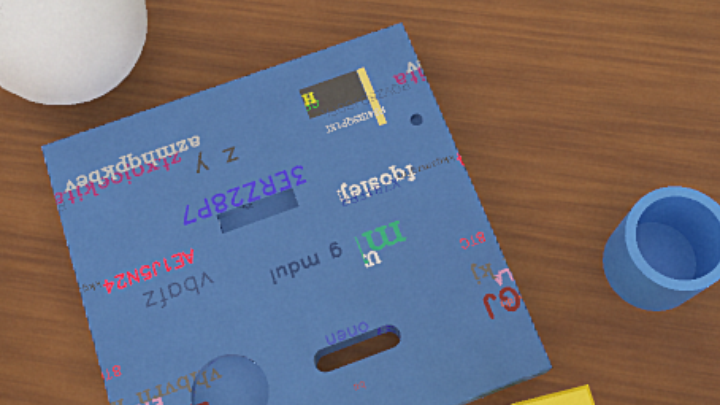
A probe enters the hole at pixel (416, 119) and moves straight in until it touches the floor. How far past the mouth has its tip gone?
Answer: roughly 0.3 cm
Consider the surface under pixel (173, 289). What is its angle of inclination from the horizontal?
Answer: roughly 0°
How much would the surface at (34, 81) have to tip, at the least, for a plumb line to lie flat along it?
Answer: roughly 14°
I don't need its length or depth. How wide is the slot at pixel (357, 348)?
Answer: roughly 0.7 cm
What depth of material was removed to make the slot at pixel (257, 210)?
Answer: roughly 0.4 cm
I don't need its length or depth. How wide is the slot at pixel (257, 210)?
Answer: roughly 0.7 cm
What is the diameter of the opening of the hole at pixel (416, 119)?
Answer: roughly 0.4 cm
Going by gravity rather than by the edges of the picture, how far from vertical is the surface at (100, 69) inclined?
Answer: roughly 7°
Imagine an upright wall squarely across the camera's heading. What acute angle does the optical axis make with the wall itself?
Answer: roughly 19°
